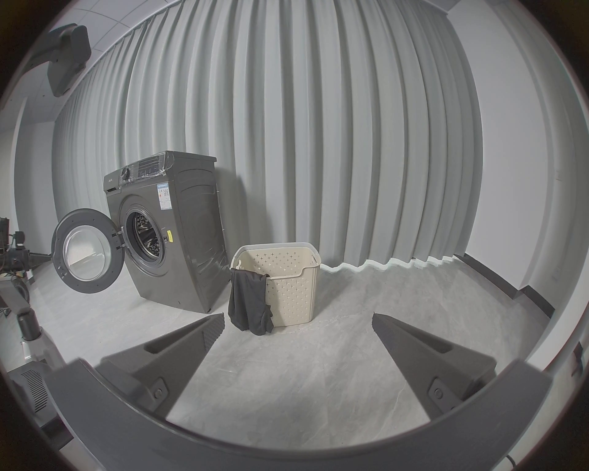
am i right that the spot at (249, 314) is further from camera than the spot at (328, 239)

No

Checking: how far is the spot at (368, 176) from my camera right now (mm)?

979 mm

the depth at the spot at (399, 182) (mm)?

972 mm

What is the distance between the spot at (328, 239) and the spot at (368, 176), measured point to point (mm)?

529 mm

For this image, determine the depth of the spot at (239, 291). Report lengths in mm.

592 mm

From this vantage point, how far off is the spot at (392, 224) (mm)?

1094 mm

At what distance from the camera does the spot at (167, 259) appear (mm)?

650 mm

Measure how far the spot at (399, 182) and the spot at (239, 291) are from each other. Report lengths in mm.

1191 mm

